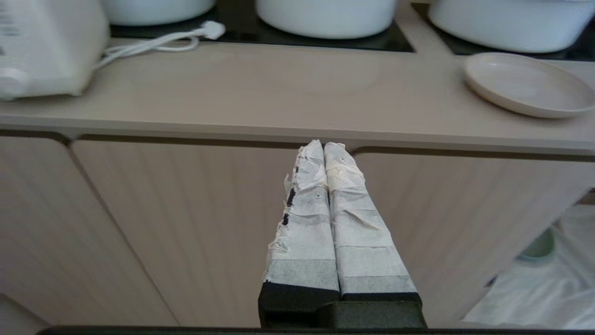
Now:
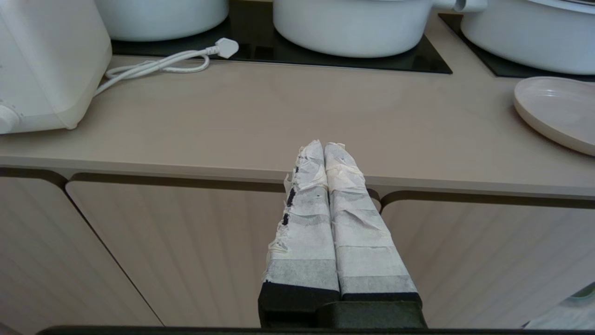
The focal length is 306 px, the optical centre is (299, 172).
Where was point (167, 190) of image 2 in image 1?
[161, 148]
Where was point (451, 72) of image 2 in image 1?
[415, 51]
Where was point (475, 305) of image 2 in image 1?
[443, 263]
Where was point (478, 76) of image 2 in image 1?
[439, 55]
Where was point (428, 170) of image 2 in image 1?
[387, 125]
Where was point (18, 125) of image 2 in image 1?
[31, 88]
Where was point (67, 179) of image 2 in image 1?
[71, 139]
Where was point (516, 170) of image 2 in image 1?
[462, 126]
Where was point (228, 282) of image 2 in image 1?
[218, 244]
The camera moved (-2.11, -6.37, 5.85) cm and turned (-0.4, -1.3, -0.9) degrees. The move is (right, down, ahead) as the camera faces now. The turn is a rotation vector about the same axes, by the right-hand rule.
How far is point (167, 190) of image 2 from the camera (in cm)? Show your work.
Match in image 1: (161, 148)
Lens distortion: small
With the camera's turn undone = (161, 148) rotated by (0.4, 1.3, 0.9) degrees = (170, 144)
Disparity in y = 144 - 190 = -46 px
Pixels from centre = 144 - 172 = -28 px
Depth = (focal length * move down - pixels from centre * move ahead) / disparity = (306 * (-6.37) - (-28) * 5.85) / (-46) = (-1949.22 - (-163.8)) / (-46) = -1785.42 / (-46) = 38.8 cm
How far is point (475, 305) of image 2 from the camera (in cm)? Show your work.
Match in image 1: (443, 263)
Lens distortion: small
With the camera's turn undone = (443, 263) rotated by (0.4, 1.3, 0.9) degrees = (450, 264)
Disparity in y = 264 - 305 = -41 px
Pixels from centre = 264 - 172 = 92 px
Depth = (focal length * move down - pixels from centre * move ahead) / disparity = (306 * (-6.37) - 92 * 5.85) / (-41) = (-1949.22 - 538.2) / (-41) = -2487.42 / (-41) = 60.7 cm
